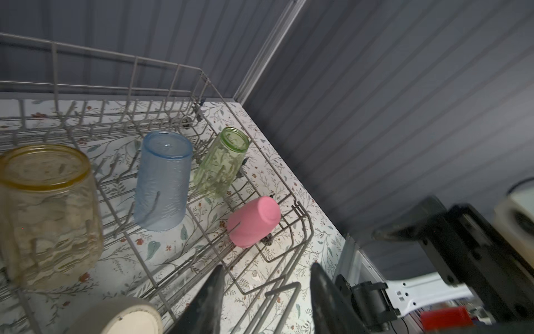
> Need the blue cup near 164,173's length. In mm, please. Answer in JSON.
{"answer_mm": 154}
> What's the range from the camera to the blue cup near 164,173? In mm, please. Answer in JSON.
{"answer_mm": 262}
